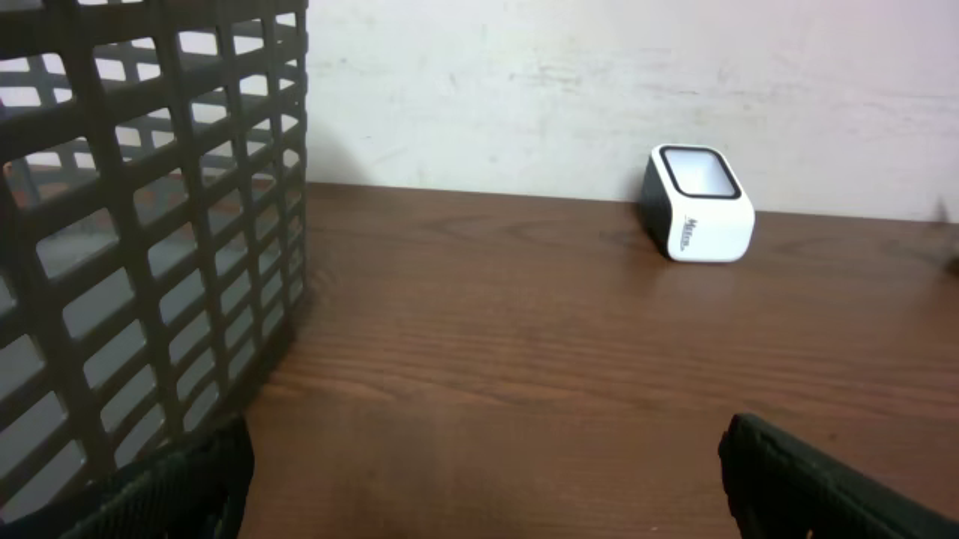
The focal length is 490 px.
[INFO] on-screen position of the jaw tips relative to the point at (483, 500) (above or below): Above.
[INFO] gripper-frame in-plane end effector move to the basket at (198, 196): Left 11.5 cm; up 1.2 cm.
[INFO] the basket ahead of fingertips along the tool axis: 11.9 cm.
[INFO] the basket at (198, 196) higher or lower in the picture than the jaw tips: Higher.
